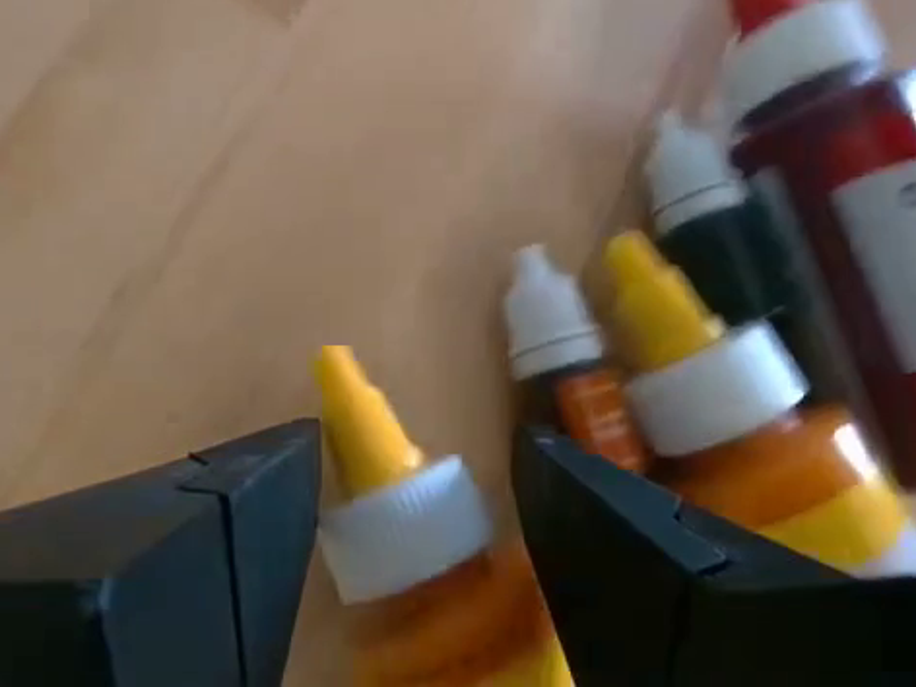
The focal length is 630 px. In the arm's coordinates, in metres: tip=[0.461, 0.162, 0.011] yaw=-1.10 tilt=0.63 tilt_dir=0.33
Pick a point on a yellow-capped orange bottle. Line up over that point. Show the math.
Yellow-capped orange bottle: pixel (392, 542)
Going straight down, the gripper lands at: (426, 447)
Error right in the image: about -0.007 m
Error up in the image: about -0.016 m
Image right, in the arm's axes = (cos(yaw), sin(yaw)) = (cos(-1.10), sin(-1.10)) = (0.454, -0.891)
Image up, in the arm's axes = (-sin(yaw), cos(yaw)) = (0.891, 0.454)
Move = error right * image right + error up * image up = -0.007 * (0.454, -0.891) + (-0.016) * (0.891, 0.454) = (-0.017, -0.001) m
Goal = tip + move = (0.461, 0.162) + (-0.017, -0.001) = (0.444, 0.161) m
Length of the move = sqrt((-0.017)^2 + (-0.001)^2) = 0.017 m
Already lined up (within 0.02 m)? 0.017 < 0.02, so yes
